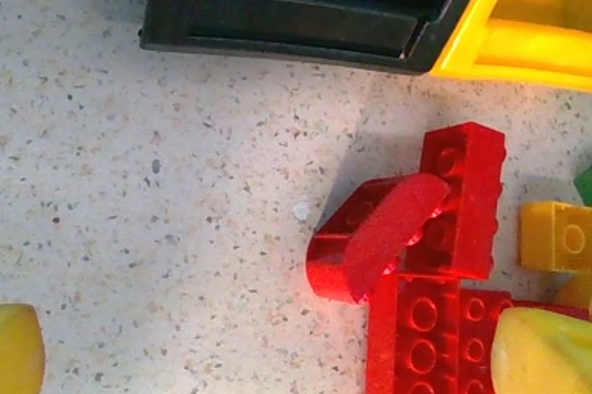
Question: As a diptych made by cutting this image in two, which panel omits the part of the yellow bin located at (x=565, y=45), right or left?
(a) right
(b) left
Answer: b

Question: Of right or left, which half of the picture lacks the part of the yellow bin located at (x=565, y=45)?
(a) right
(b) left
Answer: b

